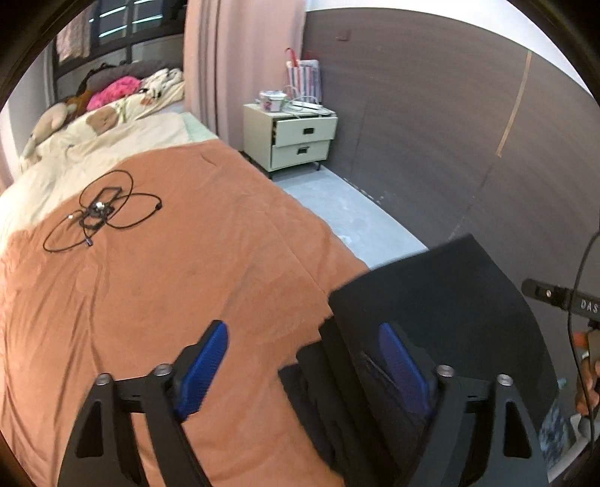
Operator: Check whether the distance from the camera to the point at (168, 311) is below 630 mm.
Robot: yes
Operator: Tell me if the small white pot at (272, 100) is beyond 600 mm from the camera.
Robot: yes
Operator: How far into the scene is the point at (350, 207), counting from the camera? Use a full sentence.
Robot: Along the camera's viewing axis, the point at (350, 207) is 1187 mm out.
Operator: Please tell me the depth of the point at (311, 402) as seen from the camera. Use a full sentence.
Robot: From the lens, the point at (311, 402) is about 223 mm away.
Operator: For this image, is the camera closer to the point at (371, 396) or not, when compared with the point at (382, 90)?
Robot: yes
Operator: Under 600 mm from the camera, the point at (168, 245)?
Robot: yes
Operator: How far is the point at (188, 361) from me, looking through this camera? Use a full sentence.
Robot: The point at (188, 361) is at a depth of 75 mm.
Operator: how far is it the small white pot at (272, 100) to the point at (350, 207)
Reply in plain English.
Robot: Straight-line distance, the small white pot at (272, 100) to the point at (350, 207): 697 mm.
